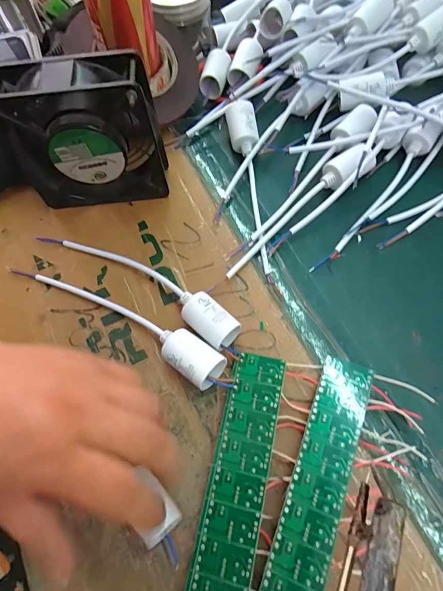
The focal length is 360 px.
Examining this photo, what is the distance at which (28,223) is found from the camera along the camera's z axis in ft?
1.17

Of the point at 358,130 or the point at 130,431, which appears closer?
the point at 130,431

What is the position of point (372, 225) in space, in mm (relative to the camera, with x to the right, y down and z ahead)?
(139, -65, 337)

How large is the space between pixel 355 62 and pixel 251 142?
0.500ft

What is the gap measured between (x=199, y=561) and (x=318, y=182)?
316 mm

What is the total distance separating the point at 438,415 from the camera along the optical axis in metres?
0.27

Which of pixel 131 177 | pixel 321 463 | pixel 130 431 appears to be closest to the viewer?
pixel 130 431

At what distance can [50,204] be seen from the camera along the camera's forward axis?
1.178ft

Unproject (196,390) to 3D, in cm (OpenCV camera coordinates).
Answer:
(-2.0, 7.5, 28.5)

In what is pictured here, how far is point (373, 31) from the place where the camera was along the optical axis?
0.39m

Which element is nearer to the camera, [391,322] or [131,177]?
[391,322]

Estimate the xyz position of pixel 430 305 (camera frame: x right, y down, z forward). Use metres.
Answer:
(0.176, 0.009, 0.306)

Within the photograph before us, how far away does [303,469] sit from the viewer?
9.64 inches

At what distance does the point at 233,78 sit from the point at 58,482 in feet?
1.30

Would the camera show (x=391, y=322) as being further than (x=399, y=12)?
No

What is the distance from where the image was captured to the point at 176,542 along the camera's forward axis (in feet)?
0.80

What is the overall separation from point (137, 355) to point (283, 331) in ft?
0.40

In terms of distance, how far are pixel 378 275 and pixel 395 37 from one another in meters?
0.27

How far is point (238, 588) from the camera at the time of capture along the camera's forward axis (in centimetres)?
22.2

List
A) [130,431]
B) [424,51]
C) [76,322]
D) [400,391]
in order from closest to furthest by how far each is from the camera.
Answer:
[130,431], [400,391], [76,322], [424,51]

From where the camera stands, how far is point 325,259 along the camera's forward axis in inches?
12.80

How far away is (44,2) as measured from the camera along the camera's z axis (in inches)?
16.50

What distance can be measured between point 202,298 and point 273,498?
151 mm
